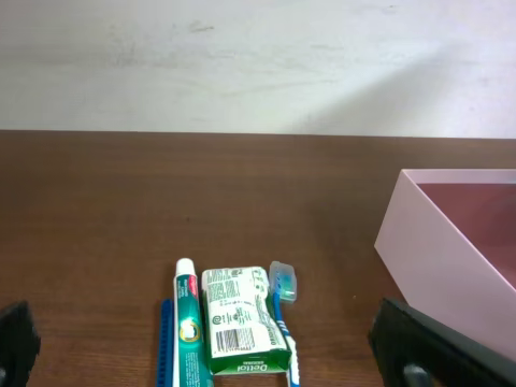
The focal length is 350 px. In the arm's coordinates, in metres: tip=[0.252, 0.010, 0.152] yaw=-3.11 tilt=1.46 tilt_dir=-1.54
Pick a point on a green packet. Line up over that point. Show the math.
Green packet: at (247, 349)
Where the gripper would land: below the image
Gap right in the image ≈ 0.029 m
Gap up in the image ≈ 0.080 m
Image right, in the arm's axes = (cos(yaw), sin(yaw)) = (cos(-3.11), sin(-3.11)) = (-1.000, -0.032)
Image up, in the arm's axes = (-sin(yaw), cos(yaw)) = (0.032, -1.000)
Move = gap right × image right + gap up × image up = 0.029 × (-1.000, -0.032) + 0.080 × (0.032, -1.000) = (-0.026, -0.081) m
Target = tip + move = (0.252, 0.010) + (-0.026, -0.081) = (0.226, -0.071) m
Length of the move = √((-0.026)² + (-0.081)²) = 0.085 m
Already lined up (within 0.02 m)? 0.085 ≥ 0.02, so no
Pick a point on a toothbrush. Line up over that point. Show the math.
Toothbrush: at (282, 272)
Where the gripper would land: below the image
Gap right in the image ≈ 0.070 m
Gap up in the image ≈ 0.171 m
Image right, in the arm's axes = (cos(yaw), sin(yaw)) = (cos(-3.11), sin(-3.11)) = (-1.000, -0.032)
Image up, in the arm's axes = (-sin(yaw), cos(yaw)) = (0.032, -1.000)
Move = gap right × image right + gap up × image up = 0.070 × (-1.000, -0.032) + 0.171 × (0.032, -1.000) = (-0.065, -0.173) m
Target = tip + move = (0.252, 0.010) + (-0.065, -0.173) = (0.187, -0.163) m
Length of the move = √((-0.065)² + (-0.173)²) = 0.185 m
Already lined up (within 0.02 m)? 0.185 ≥ 0.02, so no
